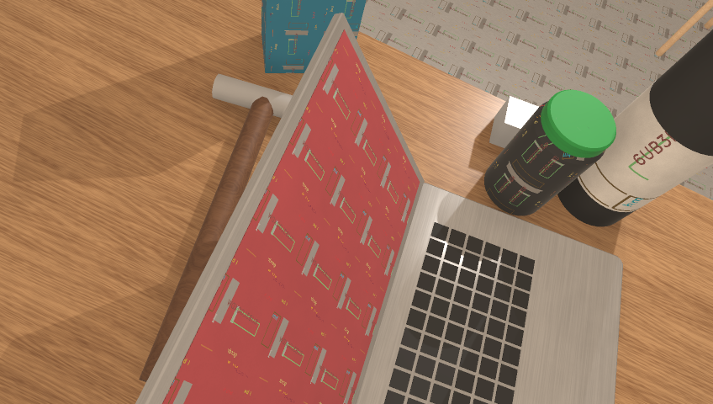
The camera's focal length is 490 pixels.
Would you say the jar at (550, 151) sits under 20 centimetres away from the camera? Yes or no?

no

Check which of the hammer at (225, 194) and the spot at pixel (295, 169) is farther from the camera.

the hammer at (225, 194)

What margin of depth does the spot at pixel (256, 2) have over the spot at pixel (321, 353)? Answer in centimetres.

24.6 centimetres

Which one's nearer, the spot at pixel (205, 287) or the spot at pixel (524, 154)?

the spot at pixel (205, 287)

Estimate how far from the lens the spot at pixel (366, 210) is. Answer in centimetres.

41.1 centimetres

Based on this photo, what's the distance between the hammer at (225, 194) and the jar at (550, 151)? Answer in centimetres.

29.9 centimetres

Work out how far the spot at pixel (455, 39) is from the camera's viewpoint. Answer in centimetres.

189.7 centimetres

